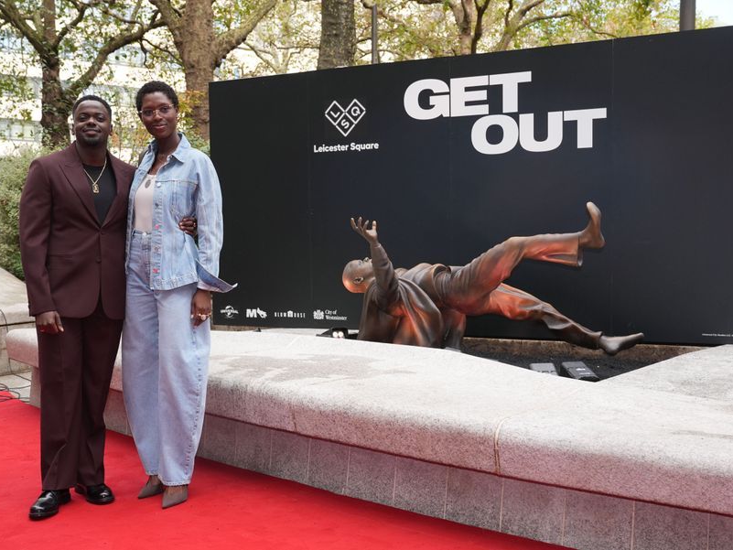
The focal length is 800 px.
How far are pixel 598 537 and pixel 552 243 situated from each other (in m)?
4.54

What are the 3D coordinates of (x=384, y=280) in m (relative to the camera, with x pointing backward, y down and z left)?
(-7.31, 0.05, -0.17)

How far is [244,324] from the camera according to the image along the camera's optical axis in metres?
9.00

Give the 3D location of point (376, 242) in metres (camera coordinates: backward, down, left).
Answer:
(-7.28, -0.29, -0.09)

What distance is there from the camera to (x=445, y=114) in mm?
7823

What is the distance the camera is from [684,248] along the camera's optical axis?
7.16m

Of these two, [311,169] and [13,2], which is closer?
[311,169]

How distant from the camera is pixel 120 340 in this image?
417 cm

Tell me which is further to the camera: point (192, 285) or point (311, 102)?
point (311, 102)

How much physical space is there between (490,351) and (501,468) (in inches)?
222

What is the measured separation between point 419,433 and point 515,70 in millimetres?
4941

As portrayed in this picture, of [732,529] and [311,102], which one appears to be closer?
[732,529]

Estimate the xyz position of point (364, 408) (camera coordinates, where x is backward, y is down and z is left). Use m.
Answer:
(-3.61, 0.60, 0.01)

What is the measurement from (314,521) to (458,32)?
955 inches

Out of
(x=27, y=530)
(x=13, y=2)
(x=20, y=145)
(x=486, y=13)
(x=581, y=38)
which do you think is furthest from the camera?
(x=581, y=38)

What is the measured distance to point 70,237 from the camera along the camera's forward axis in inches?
148

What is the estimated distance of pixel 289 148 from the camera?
28.3ft

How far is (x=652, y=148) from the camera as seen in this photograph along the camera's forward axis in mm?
7153

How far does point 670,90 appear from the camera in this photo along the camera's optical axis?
7.08 meters

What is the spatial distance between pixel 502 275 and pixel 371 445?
429 cm

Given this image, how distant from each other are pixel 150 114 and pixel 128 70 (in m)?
61.9

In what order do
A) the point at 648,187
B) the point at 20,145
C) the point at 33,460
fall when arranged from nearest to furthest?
the point at 33,460 → the point at 648,187 → the point at 20,145

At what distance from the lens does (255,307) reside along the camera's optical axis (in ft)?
29.2
